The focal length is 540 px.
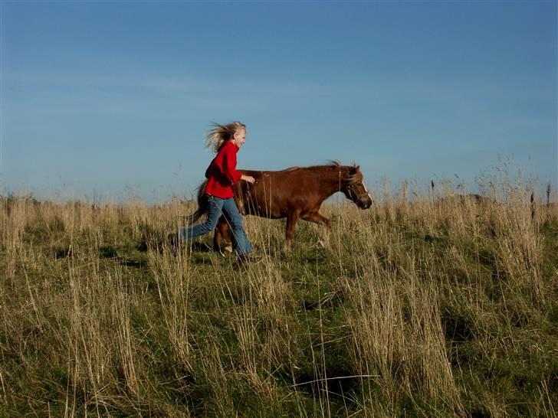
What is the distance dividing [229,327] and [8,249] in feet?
15.9

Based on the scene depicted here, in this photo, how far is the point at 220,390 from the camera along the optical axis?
3.63 m

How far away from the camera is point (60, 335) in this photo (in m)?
4.48

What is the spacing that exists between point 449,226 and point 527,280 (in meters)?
3.63

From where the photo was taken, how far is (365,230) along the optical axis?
7777 mm

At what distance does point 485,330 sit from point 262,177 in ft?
17.2

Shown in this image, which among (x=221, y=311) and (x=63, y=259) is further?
(x=63, y=259)

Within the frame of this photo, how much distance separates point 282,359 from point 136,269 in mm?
3600

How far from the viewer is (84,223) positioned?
1159cm

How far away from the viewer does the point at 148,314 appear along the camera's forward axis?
5.29 meters

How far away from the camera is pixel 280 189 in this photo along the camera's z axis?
9.05 metres

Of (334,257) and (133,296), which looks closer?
(133,296)

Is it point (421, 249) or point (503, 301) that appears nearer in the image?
point (503, 301)

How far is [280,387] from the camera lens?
3766 mm

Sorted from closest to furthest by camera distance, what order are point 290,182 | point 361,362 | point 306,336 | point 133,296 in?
1. point 361,362
2. point 306,336
3. point 133,296
4. point 290,182

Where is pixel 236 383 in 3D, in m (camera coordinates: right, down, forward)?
(-0.30, 1.22, 3.74)

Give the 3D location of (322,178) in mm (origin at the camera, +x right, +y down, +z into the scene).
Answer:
(758, -530, 9414)

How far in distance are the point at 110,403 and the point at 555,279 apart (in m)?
4.56

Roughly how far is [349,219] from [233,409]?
22.9ft

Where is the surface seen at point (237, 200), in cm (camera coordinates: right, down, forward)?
(-69, -13, 884)

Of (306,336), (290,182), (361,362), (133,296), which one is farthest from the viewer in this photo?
(290,182)

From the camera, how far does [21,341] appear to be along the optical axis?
4602 mm

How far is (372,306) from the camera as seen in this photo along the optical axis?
157 inches
